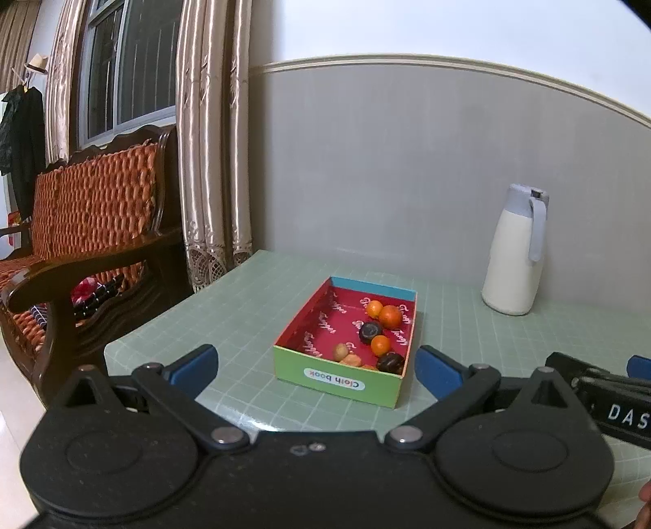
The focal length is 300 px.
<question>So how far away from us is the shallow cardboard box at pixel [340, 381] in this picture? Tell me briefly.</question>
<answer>I'd say 35.0 cm.</answer>
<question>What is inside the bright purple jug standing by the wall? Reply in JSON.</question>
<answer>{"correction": "The jug by the wall is white with a grey top, not purple", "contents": "can't be seen"}</answer>
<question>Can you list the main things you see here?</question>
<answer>Table, open box with small round items, jug, bench, curtains, window, hanging clothes, black gripper</answer>
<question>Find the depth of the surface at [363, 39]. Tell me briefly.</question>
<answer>60.2 cm.</answer>
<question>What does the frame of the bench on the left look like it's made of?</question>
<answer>Dark carved wood</answer>
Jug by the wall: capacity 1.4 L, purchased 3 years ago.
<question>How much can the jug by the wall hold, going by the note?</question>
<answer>1.4 L</answer>
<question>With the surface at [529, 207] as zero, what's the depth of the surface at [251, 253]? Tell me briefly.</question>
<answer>Roughly 40.2 cm.</answer>
